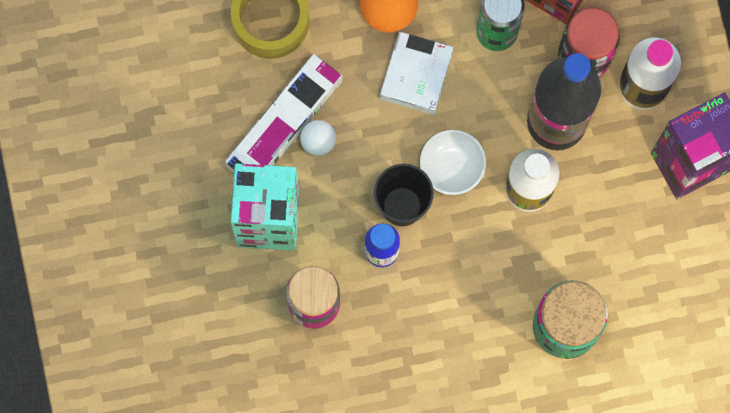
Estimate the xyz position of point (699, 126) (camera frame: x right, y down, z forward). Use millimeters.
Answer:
(395, -94, 3017)

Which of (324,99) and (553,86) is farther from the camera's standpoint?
(324,99)

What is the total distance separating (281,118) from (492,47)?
0.927 feet

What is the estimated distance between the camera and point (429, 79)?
3.196m

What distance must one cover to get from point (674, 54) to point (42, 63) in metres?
0.794

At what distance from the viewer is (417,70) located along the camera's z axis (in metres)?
3.197

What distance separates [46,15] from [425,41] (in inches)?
18.98

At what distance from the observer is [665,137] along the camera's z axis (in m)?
3.079

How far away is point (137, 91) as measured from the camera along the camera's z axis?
10.569 feet

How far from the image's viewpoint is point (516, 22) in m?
3.110

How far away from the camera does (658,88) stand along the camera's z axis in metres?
3.096

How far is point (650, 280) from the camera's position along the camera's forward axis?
10.439 feet

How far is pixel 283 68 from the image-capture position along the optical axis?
10.589 ft

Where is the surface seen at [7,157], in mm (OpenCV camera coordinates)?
(-449, -62, 3206)

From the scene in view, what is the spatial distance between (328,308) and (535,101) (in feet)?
1.157

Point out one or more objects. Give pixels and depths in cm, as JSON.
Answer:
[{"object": "box", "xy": [265, 206], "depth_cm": 300.8}]
